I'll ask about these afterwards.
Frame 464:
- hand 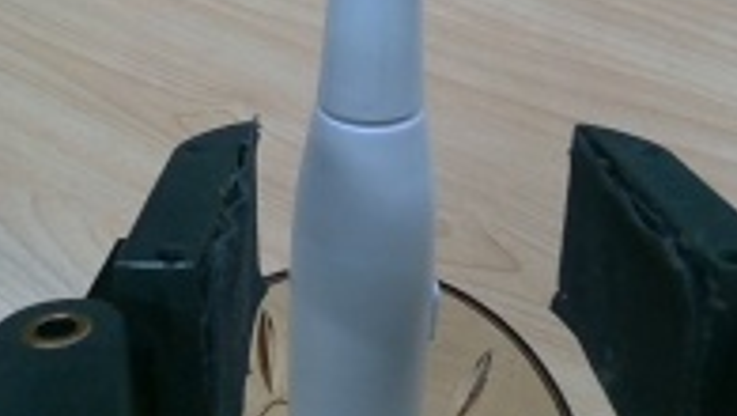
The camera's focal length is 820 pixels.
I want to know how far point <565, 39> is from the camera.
0.323 metres
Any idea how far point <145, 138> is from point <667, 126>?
0.189 metres
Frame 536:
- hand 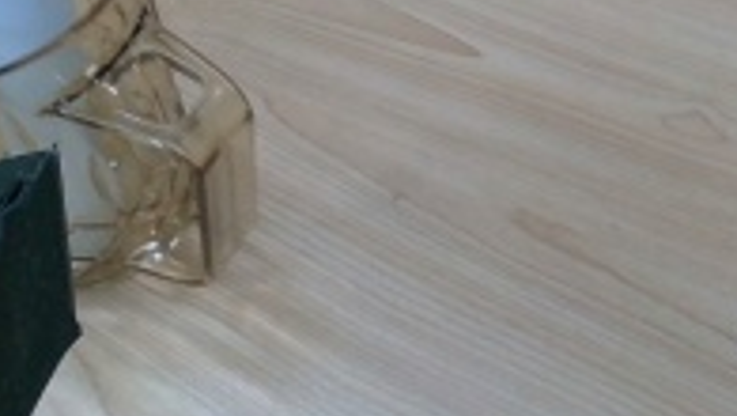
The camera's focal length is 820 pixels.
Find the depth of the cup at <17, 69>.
0.154 metres
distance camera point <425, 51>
0.283 metres
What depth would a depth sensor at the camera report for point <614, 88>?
0.274 metres
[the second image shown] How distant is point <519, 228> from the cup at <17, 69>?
0.150 metres
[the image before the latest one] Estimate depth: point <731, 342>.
0.072 metres
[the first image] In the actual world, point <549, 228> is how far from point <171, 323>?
0.220 metres
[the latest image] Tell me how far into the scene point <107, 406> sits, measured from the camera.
0.223 metres
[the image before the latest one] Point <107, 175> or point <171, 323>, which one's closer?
Point <171, 323>
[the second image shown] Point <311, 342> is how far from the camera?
0.232 metres
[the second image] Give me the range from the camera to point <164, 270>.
0.237 metres
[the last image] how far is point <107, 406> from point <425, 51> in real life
0.152 metres
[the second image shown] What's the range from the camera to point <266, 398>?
0.224 metres
